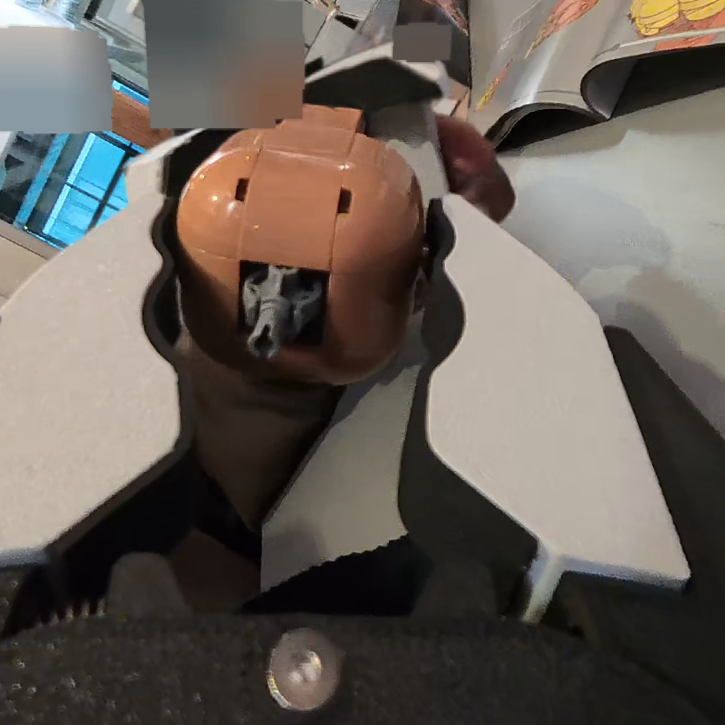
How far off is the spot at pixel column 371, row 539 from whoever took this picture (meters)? 0.308 meters
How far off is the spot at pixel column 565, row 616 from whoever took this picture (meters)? 0.070 meters
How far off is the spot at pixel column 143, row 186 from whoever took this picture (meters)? 0.161 meters
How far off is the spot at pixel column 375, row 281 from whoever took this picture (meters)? 0.114 meters
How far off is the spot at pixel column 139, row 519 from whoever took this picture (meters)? 0.072 meters
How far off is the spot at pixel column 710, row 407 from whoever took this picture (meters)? 0.175 meters
